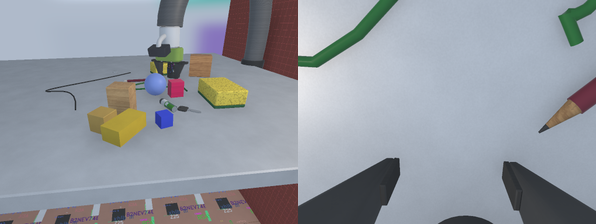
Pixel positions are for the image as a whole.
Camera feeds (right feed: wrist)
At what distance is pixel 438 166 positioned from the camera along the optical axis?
0.098 m

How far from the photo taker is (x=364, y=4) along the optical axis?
0.080 metres

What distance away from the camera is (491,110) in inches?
3.51

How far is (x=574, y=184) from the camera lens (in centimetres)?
9.7

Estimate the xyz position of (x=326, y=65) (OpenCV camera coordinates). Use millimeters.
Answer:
(-50, -19, 87)

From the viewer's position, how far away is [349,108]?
0.092 meters

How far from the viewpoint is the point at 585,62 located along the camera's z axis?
82mm

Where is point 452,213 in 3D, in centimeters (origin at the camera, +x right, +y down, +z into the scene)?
(0.2, 5.1, 10.5)

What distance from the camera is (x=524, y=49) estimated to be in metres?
0.082

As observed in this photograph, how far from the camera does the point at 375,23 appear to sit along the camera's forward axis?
0.259 ft

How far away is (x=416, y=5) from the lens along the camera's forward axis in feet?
0.259

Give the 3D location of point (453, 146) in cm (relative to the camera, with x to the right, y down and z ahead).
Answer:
(0.3, 1.6, 9.5)
